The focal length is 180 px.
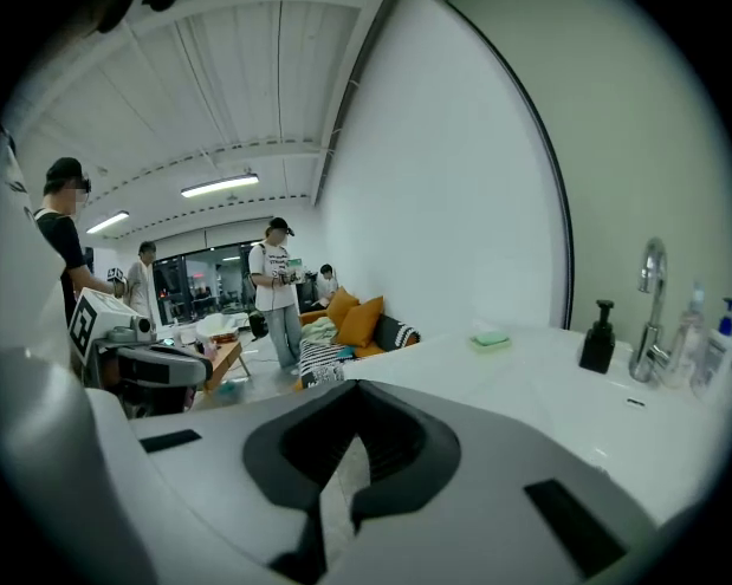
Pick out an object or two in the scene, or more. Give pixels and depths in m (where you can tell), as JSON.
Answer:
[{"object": "faucet", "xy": [645, 349]}, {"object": "standing person", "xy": [276, 290], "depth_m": 1.656}]

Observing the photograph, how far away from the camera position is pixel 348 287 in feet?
7.458

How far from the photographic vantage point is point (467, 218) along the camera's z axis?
0.558 m

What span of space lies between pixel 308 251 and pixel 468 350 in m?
3.814

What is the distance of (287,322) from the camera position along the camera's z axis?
1.796 m

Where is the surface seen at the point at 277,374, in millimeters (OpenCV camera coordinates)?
(-977, 908, 1752)

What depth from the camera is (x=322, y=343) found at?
1.572 m

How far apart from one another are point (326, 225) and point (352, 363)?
3.092 metres

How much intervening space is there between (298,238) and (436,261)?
3614mm

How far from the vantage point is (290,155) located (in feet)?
6.351

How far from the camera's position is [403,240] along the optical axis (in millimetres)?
962

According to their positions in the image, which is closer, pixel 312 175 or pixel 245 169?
pixel 245 169

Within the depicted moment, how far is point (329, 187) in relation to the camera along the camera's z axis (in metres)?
2.538

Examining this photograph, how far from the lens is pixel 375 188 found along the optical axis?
1156 mm

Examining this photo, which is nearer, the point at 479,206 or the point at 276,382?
the point at 479,206

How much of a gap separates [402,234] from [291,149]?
2.220 metres

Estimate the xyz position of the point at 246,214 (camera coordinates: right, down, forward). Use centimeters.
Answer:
(-269.6, -178.2, 339.6)

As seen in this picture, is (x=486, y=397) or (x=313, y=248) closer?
(x=486, y=397)
